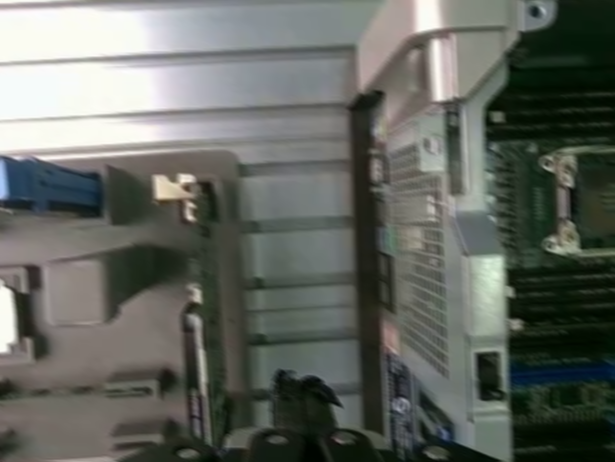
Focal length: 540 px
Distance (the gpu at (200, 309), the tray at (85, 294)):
3in
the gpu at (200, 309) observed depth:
12in
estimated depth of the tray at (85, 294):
9in
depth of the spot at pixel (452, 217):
9in
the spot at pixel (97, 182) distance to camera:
13in
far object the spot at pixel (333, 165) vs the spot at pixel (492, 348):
the spot at pixel (333, 165)
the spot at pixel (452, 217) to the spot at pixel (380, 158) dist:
5in
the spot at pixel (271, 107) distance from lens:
15in
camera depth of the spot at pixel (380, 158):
14in
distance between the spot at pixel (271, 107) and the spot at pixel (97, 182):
5in
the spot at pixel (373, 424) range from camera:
15in
